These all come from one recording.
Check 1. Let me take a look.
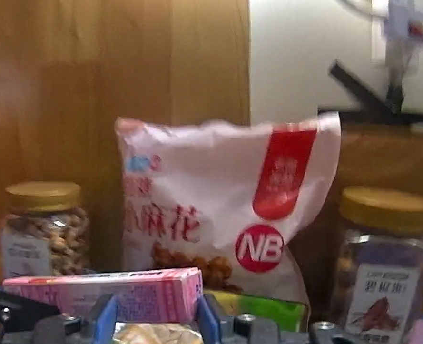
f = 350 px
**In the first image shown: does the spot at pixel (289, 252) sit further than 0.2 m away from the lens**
Yes.

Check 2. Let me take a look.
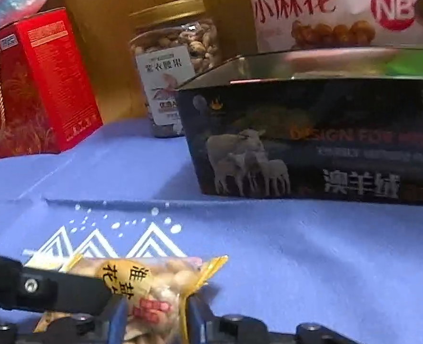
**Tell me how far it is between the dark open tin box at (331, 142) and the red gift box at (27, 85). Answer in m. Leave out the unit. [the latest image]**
0.383

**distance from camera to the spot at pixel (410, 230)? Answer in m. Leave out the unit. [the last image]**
0.174

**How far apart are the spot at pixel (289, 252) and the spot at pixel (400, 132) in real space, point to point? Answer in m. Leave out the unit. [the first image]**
0.187

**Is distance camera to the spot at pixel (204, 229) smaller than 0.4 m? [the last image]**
Yes.

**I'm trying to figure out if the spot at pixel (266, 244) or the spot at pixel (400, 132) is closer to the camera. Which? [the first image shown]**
spot at pixel (266, 244)

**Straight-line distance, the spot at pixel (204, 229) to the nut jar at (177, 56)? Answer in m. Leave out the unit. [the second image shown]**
0.218

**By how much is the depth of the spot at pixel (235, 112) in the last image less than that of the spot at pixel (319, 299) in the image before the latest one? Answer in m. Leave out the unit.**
0.093

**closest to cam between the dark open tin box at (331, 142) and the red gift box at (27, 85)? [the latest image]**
dark open tin box

